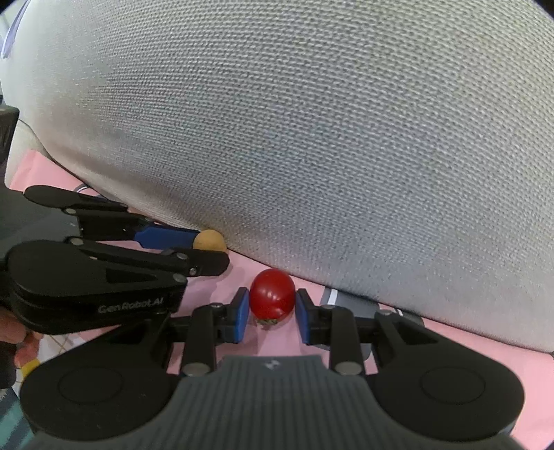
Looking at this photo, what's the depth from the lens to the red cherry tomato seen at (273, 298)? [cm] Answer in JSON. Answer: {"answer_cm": 12.3}
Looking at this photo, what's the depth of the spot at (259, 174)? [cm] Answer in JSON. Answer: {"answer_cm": 13.5}
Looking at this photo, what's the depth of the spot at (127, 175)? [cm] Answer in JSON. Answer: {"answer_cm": 18.9}
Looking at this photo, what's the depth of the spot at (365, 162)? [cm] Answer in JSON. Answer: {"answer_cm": 10.5}
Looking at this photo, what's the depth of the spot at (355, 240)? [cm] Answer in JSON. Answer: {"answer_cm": 14.1}
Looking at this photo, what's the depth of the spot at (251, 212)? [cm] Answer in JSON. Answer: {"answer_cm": 16.0}
